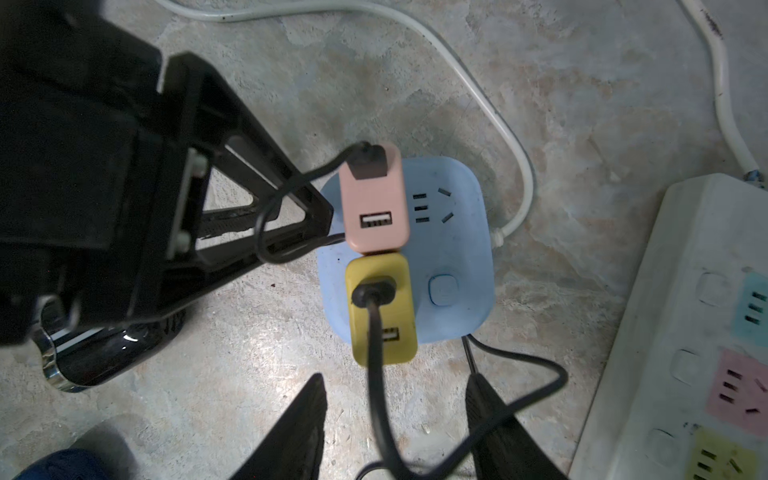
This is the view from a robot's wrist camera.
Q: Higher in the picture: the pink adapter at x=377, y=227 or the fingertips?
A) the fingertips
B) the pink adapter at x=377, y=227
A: B
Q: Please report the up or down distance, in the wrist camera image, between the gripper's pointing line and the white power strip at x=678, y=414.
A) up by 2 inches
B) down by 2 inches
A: B
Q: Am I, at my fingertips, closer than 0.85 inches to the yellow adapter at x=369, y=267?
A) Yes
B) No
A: B
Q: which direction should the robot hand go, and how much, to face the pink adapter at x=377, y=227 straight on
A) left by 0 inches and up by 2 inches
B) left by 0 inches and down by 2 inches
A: A
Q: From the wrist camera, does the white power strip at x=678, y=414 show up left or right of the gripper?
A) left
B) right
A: B
